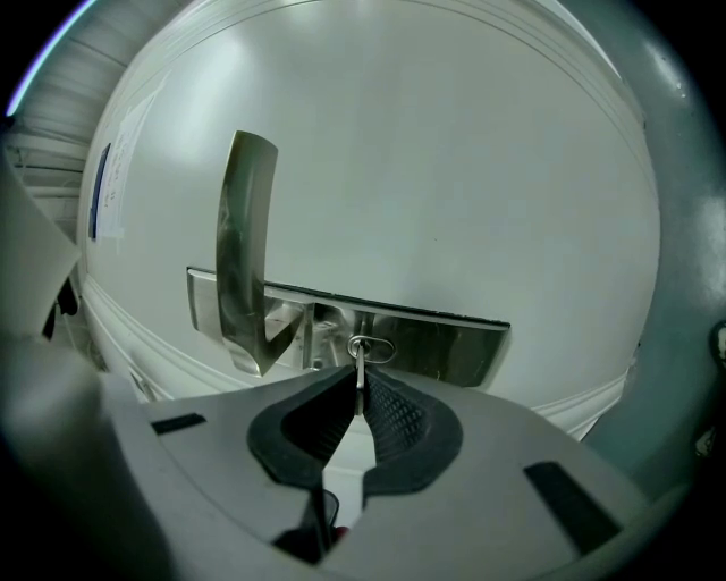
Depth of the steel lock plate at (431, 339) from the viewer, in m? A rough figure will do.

About 0.13 m.

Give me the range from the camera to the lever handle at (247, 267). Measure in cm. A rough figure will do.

Around 7 cm.

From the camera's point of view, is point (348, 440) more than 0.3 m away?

no

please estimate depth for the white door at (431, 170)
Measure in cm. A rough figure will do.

About 11 cm from the camera.

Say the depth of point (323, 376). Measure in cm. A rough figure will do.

I'd say 9 cm.

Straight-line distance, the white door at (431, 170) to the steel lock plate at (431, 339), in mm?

The distance is about 132 mm.

